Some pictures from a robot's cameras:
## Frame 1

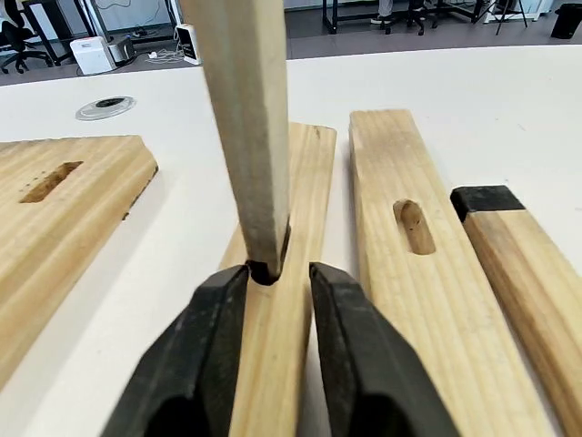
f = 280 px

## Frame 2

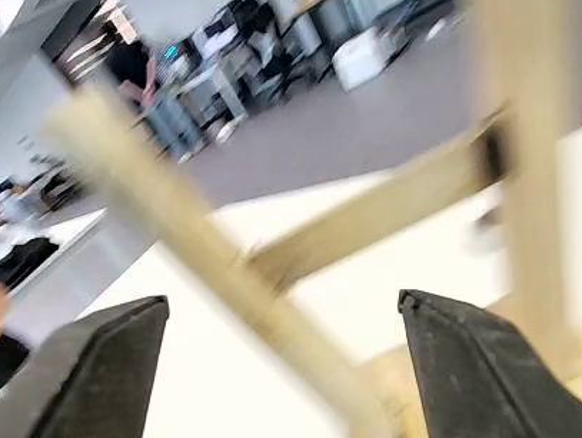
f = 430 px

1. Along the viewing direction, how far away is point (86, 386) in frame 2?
2.5 in
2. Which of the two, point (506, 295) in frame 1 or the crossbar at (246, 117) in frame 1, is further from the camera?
Point (506, 295) in frame 1
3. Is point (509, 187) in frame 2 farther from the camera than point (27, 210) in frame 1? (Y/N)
Y
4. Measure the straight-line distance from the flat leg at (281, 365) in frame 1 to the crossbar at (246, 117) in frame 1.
2.7 in
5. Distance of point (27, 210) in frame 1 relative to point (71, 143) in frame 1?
2.6 in
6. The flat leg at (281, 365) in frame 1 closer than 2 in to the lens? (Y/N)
N
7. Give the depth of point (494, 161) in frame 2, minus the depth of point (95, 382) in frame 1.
2.3 in
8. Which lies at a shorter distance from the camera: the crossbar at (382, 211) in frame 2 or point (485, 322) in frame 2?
Point (485, 322) in frame 2
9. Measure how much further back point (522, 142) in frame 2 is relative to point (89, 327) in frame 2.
3.4 in
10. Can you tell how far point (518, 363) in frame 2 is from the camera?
2.5 in
